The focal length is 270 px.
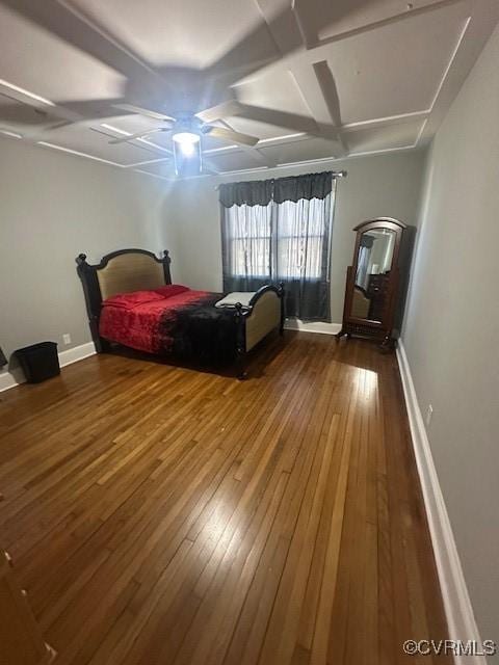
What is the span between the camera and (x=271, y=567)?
4.22 feet

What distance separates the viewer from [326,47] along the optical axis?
1.54m

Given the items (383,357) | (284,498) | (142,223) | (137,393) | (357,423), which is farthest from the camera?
(142,223)

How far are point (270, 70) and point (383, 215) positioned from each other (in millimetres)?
2676

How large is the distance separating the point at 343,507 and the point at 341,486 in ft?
0.47

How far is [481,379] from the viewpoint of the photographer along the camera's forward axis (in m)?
1.14

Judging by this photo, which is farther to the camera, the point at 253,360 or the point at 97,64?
the point at 253,360

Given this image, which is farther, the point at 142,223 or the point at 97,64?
the point at 142,223

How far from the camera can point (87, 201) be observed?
140 inches

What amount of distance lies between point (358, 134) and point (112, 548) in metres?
3.97

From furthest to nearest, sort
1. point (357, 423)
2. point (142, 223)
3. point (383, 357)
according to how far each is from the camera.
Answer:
point (142, 223) → point (383, 357) → point (357, 423)

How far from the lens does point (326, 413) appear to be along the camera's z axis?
242cm

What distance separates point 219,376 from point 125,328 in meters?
1.44

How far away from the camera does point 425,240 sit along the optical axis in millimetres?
2691

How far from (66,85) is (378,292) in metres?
3.73

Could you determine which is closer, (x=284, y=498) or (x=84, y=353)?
(x=284, y=498)

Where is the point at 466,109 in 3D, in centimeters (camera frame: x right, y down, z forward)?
(143, -148, 181)

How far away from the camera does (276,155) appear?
3521 millimetres

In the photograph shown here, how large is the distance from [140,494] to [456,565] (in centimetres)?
162

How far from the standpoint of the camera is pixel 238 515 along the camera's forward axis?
1534 mm

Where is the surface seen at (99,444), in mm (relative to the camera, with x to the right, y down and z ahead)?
(-1155, 859, 2100)

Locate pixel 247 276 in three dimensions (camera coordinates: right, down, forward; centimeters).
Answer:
(-3, -96, 470)

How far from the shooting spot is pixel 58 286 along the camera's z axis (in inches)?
132
